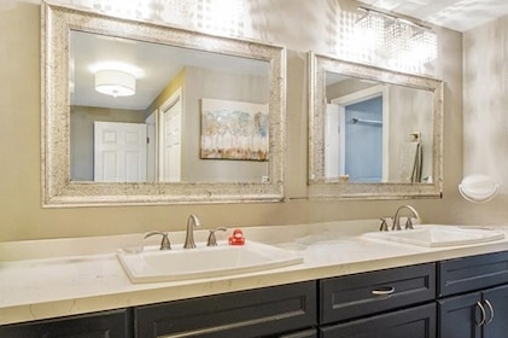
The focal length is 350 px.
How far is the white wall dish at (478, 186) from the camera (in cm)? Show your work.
Edge pixels: (457, 188), (499, 188)
Physical span ≈ 28.3 cm
Span in the image = 499 − 457 = 42 px
Distance from the camera = focal length × physical span / span in the image = 350 × 28.3 / 42 = 235.8 cm
